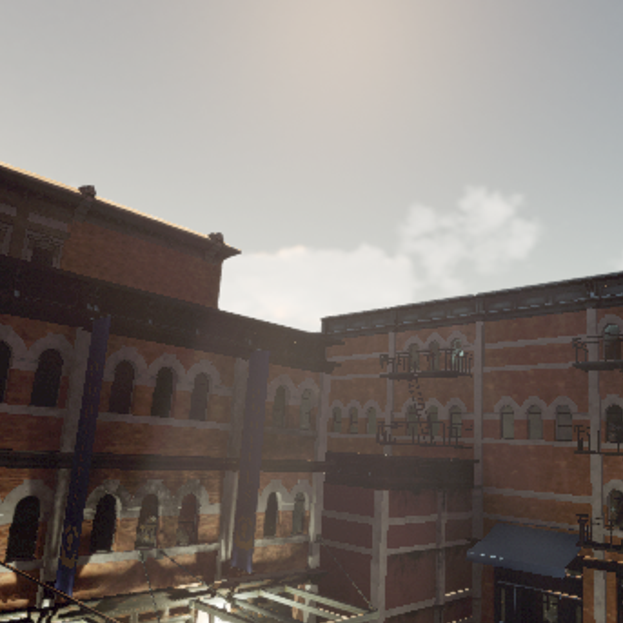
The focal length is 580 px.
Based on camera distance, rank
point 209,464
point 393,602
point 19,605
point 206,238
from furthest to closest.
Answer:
point 206,238 → point 393,602 → point 209,464 → point 19,605

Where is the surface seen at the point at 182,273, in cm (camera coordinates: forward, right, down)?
(2195, -476, -135)

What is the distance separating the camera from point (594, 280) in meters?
18.1

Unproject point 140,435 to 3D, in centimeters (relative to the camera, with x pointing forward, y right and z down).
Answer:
(1276, -369, 273)

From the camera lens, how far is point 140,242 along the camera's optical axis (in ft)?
68.6

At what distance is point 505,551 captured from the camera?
16.9 metres

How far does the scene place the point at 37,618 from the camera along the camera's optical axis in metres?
10.6

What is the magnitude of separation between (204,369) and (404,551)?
8.31 metres

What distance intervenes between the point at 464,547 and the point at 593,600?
4.18m

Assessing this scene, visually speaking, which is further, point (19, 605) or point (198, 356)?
point (198, 356)

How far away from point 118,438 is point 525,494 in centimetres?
1299

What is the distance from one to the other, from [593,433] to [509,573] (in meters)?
5.45

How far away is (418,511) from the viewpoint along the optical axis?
17628 millimetres

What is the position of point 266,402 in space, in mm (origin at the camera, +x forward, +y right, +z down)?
(15273, -1171, 2434)

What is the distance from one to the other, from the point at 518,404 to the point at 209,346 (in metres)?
11.0

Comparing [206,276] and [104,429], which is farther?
[206,276]

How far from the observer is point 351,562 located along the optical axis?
55.1 ft

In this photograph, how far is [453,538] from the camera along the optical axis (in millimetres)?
18748

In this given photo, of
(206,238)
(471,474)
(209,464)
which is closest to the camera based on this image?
(209,464)

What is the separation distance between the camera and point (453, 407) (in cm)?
2124

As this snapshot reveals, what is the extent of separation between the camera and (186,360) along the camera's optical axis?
1378cm

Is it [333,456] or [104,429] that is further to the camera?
[333,456]

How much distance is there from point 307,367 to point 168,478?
16.5 ft
